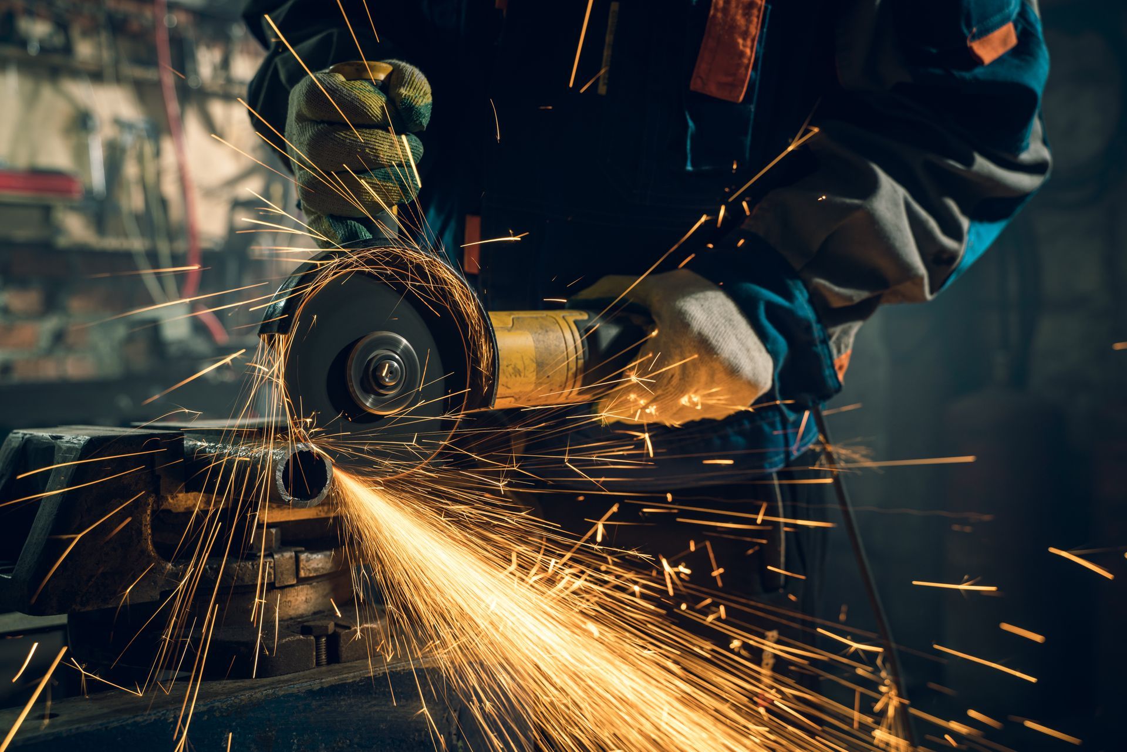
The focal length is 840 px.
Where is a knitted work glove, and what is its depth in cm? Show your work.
Pixel: (687, 353)
Endpoints: (617, 276), (738, 410)
Size in the image = √((738 − 617)² + (410 − 276)²) = 181 px
True size ≈ 13.2 cm
Depth = focal length × true size ÷ size in the image = 840 × 13.2 ÷ 181 = 61.3 cm
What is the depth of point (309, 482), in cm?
45.4
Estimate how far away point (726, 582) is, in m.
0.75
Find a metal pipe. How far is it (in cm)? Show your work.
Pixel: (257, 470)
Endpoints: (184, 461), (331, 479)
Size in the image = √((331 − 184)² + (479 − 461)²) = 148 px
True size ≈ 7.9 cm
Depth = focal length × true size ÷ size in the image = 840 × 7.9 ÷ 148 = 44.8 cm
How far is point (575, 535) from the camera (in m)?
0.72
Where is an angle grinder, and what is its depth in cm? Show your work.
Pixel: (425, 354)
Endpoints: (273, 351), (634, 354)
Size in the image = √((634 − 273)² + (354 − 351)²) = 361 px
True size ≈ 21.2 cm
Depth = focal length × true size ÷ size in the image = 840 × 21.2 ÷ 361 = 49.3 cm
